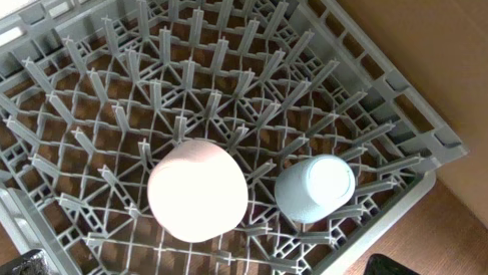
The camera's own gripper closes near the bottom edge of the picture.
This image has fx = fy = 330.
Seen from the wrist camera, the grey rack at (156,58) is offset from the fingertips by seven centimetres left.
